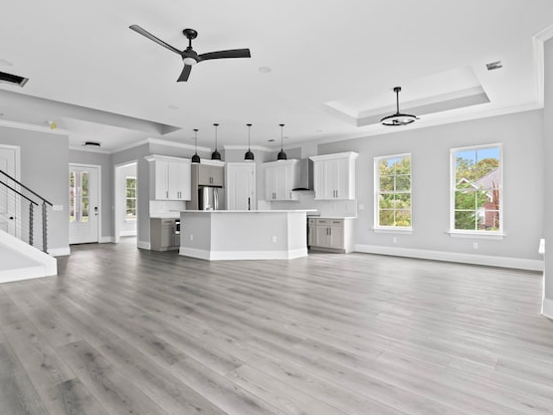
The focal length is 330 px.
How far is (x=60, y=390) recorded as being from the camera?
186 cm

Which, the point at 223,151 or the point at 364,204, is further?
the point at 223,151

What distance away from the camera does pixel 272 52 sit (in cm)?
384

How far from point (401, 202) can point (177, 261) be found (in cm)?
499

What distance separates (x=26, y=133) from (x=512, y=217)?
381 inches

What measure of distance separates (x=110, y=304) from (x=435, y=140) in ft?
21.4

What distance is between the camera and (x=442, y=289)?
4336mm

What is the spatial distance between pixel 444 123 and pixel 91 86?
6.37m

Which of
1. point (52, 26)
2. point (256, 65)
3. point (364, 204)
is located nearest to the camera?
point (52, 26)

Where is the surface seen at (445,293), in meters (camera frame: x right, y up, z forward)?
(2.08, -1.06, 4.13)

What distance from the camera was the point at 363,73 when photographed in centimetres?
445

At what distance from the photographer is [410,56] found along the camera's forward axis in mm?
3962

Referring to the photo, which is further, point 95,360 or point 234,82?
point 234,82

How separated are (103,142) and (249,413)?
8764 mm

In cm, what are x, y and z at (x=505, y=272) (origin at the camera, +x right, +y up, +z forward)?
(375, -106, 550)

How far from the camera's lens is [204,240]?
6784 mm

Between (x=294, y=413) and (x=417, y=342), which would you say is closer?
(x=294, y=413)

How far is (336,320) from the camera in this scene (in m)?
3.08

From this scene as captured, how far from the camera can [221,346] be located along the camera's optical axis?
8.20ft

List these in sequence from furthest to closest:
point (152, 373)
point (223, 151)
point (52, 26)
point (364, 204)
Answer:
point (223, 151) → point (364, 204) → point (52, 26) → point (152, 373)

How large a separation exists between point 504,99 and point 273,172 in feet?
18.0

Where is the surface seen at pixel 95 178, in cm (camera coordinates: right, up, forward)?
(-542, 86, 966)

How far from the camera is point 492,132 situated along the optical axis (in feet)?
20.3
